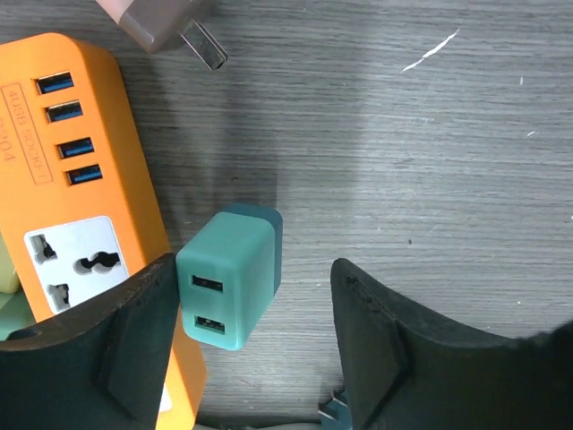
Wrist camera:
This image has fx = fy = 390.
Q1. Quick one: depth of the surface at (560, 248) (cm)? Digits only.
A1. 20.6

Q2. What's the distance to the surface at (415, 297) from the camera position (cm)? Digits only.
A2. 21.3

Q3. What is the depth value of the surface at (276, 107) (cm)? Digits only.
A3. 16.3

Q4. Please report the distance between the lens and the surface at (112, 158). Answer in cm. Digits only.
A4. 12.9

Q5. Looking at this photo, what's the depth of the surface at (152, 171) (cm)? Digits only.
A5. 17.0

Q6. Which is closest to the camera between the surface at (227, 184) and the surface at (49, 405)?
A6. surface at (49, 405)

